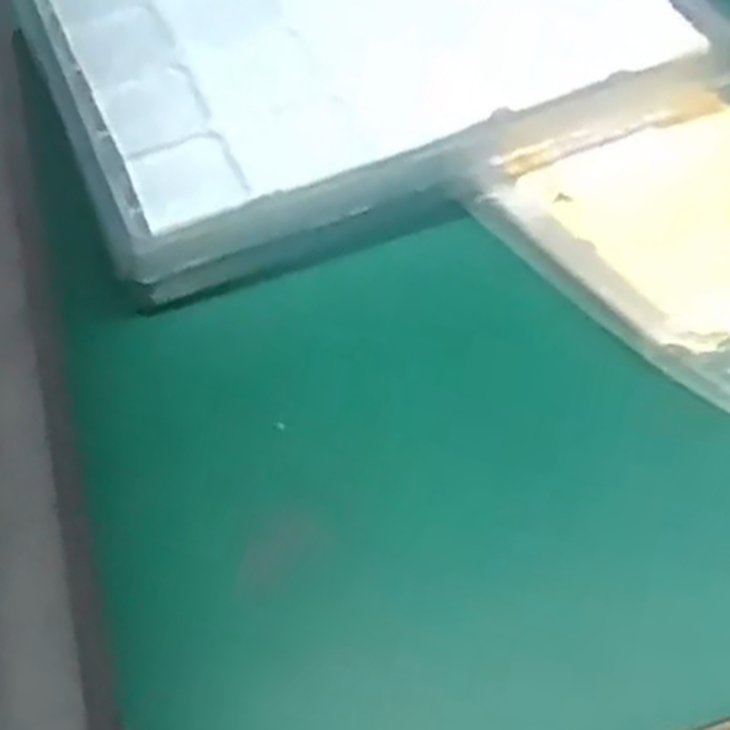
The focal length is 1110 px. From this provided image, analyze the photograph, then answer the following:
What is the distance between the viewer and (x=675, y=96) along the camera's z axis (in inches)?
15.32

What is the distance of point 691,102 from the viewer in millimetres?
392

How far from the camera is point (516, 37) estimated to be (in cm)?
45.8

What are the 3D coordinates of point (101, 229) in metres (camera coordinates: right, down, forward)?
(-0.083, -0.042, 0.359)

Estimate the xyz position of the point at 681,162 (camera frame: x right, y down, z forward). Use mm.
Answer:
(108, -68, 382)

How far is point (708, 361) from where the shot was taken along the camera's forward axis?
315 millimetres

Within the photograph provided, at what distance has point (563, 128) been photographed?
377 mm

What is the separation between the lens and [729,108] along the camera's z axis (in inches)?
15.51

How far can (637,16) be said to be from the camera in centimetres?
43.3

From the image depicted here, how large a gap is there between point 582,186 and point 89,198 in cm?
16.2

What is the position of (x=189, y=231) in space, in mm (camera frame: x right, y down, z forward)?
(-54, -41, 351)

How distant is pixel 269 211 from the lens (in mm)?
358

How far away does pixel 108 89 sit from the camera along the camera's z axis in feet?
1.33

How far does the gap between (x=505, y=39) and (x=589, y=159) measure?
0.10 m
